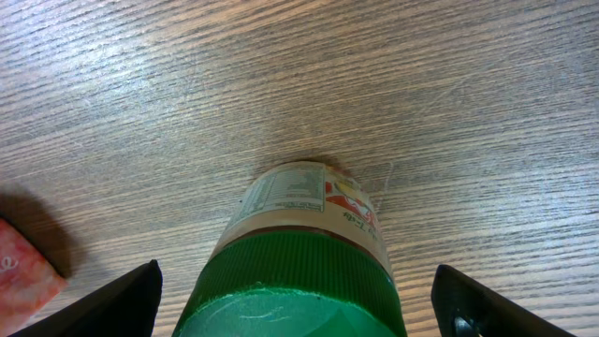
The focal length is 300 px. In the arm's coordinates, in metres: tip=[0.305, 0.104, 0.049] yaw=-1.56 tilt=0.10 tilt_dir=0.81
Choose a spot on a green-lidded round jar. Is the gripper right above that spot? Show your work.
Green-lidded round jar: at (296, 281)
Going straight down, the gripper lands at: (305, 194)
Offset right in the image ~ 0.002 m
Offset up in the image ~ 0.016 m, ignoring height (the point only appears below the landing spot because of the viewpoint)
Image right, in the arm's axes = (cos(yaw), sin(yaw)) = (cos(-1.56), sin(-1.56)) = (0.011, -1.000)
Image up, in the arm's axes = (-sin(yaw), cos(yaw)) = (1.000, 0.011)
Move = offset right * image right + offset up * image up = 0.002 * (0.011, -1.000) + 0.016 * (1.000, 0.011) = (0.016, -0.002) m
New position = tip + move = (0.305, 0.104) + (0.016, -0.002) = (0.321, 0.102) m
Length of the move = sqrt(0.016**2 + (-0.002)**2) = 0.016 m
Lined up (within 0.02 m)? 0.016 < 0.02, so yes
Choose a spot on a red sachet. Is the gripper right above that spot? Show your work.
Red sachet: at (32, 284)
Going straight down, the gripper lands at: (305, 194)
Offset right in the image ~ -0.152 m
Offset up in the image ~ -0.054 m
Image right, in the arm's axes = (cos(yaw), sin(yaw)) = (cos(-1.56), sin(-1.56)) = (0.011, -1.000)
Image up, in the arm's axes = (-sin(yaw), cos(yaw)) = (1.000, 0.011)
Move = offset right * image right + offset up * image up = -0.152 * (0.011, -1.000) + (-0.054) * (1.000, 0.011) = (-0.056, 0.151) m
New position = tip + move = (0.305, 0.104) + (-0.056, 0.151) = (0.249, 0.255) m
Length of the move = sqrt((-0.056)**2 + 0.151**2) = 0.161 m
Lined up (within 0.02 m)? 0.161 >= 0.02, so no
